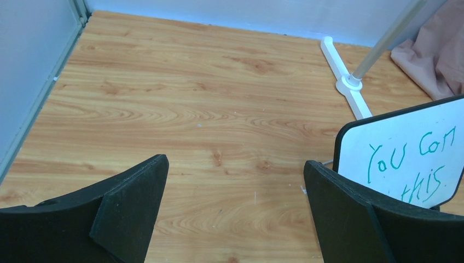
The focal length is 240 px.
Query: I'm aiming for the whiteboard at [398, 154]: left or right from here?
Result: right
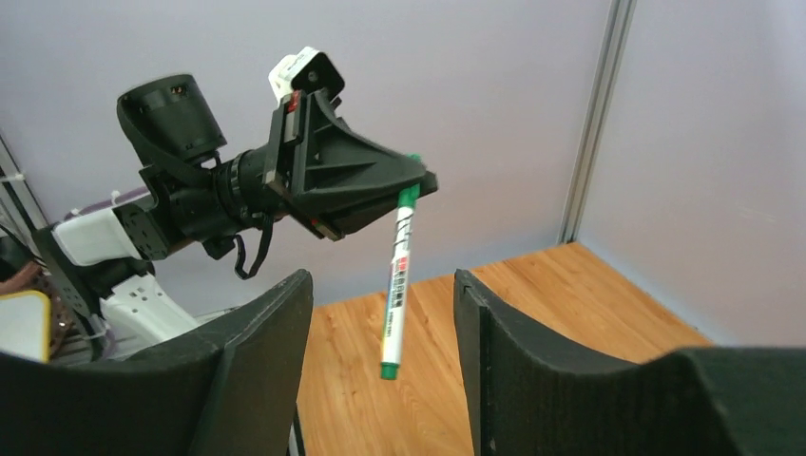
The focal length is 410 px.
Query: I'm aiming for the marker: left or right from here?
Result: right
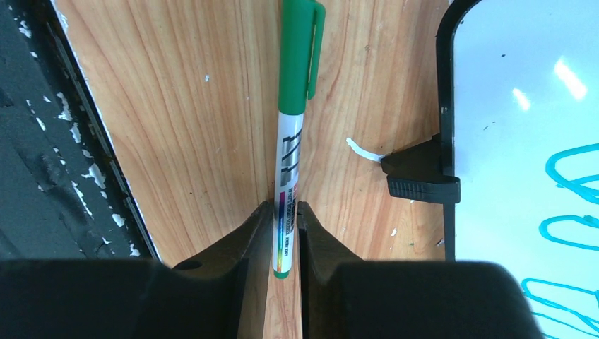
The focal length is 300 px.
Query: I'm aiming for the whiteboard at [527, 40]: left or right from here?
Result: right
